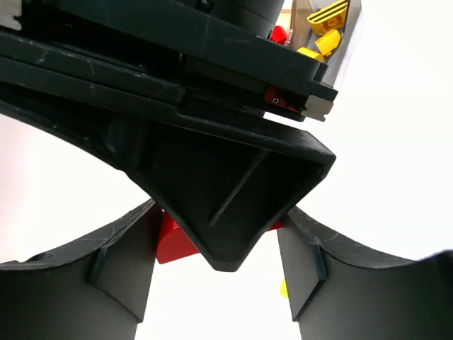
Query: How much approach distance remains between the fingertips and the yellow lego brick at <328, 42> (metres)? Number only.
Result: 0.307
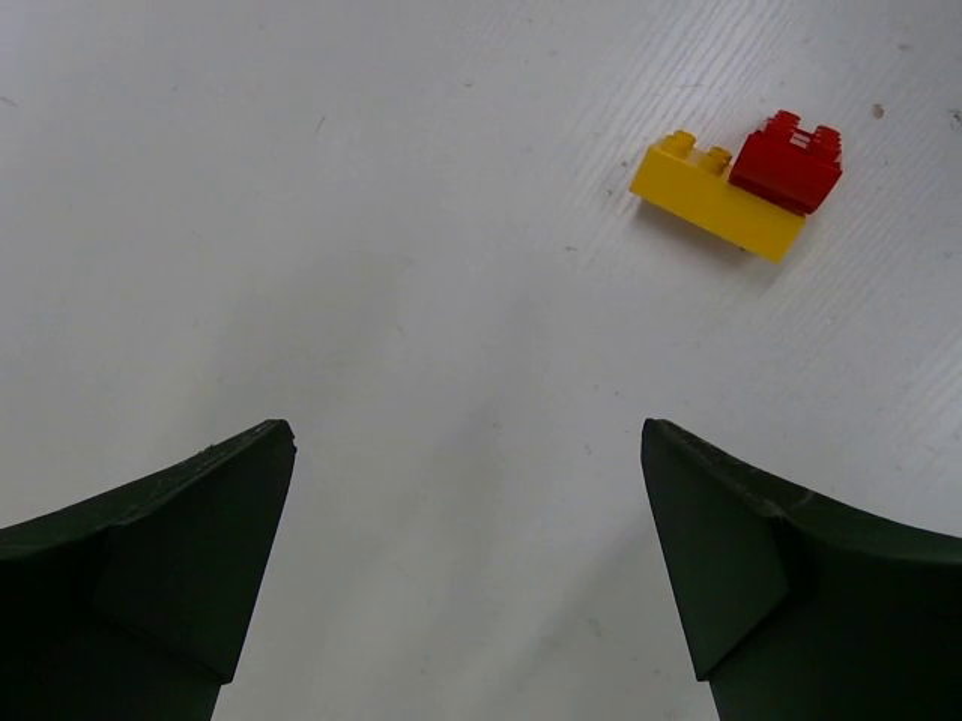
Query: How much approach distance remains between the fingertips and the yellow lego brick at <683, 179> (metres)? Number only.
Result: 0.114
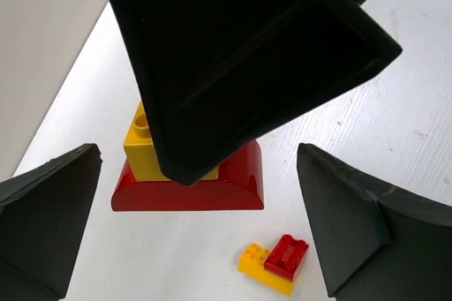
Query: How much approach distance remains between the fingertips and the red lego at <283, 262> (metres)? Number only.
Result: 0.023
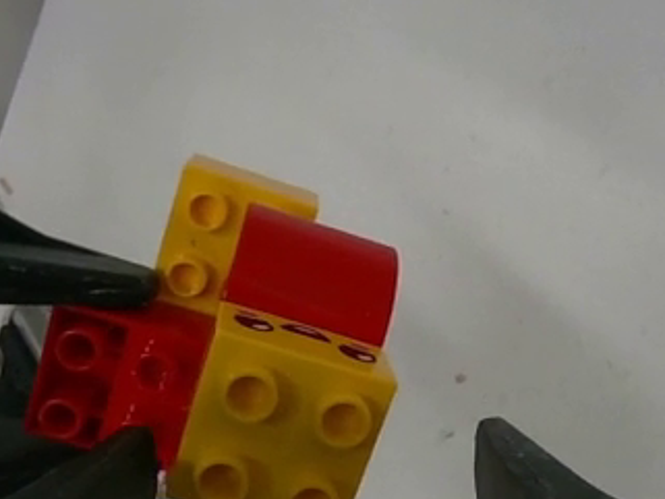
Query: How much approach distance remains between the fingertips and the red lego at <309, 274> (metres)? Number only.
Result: 0.028
